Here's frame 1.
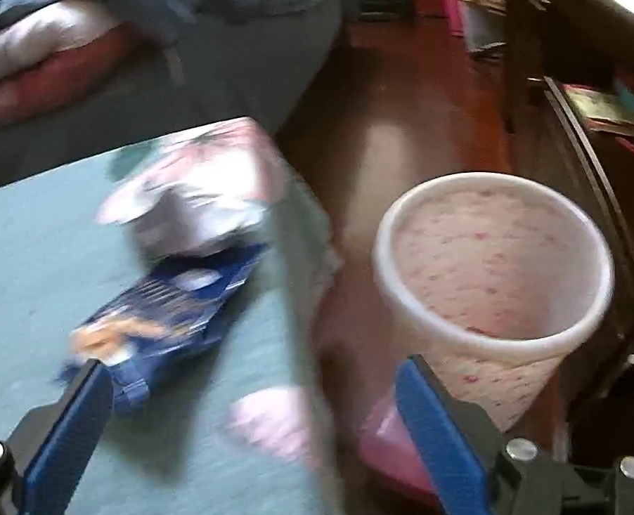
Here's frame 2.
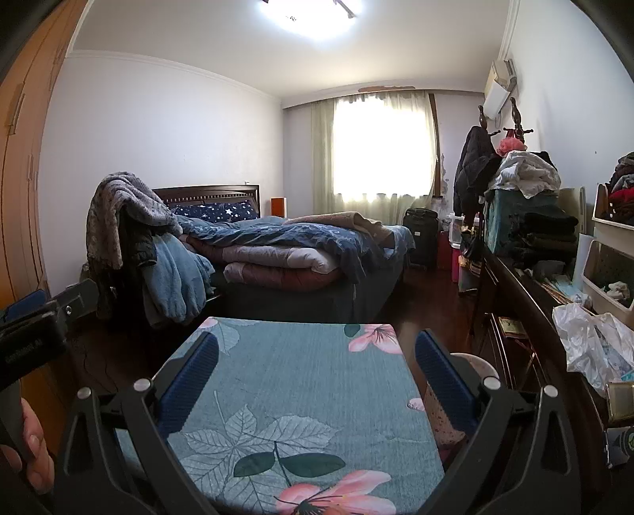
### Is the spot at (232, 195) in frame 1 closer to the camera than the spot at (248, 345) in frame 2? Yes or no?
Yes

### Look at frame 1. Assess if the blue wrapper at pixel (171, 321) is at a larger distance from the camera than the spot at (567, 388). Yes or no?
No

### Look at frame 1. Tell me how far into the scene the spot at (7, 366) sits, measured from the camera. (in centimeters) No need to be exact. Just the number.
21

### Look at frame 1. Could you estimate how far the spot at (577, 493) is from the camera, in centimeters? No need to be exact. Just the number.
6

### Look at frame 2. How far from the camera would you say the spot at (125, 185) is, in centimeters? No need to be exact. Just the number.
65

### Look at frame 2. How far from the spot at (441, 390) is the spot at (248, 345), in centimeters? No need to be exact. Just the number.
58

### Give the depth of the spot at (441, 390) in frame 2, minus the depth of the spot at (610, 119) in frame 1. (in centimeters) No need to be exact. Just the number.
-51

